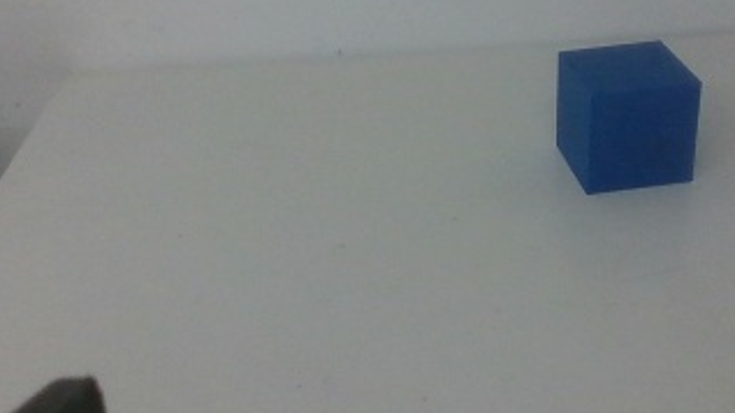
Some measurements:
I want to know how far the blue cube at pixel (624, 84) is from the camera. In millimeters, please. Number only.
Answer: 461
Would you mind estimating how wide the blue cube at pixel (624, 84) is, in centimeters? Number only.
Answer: 6.4
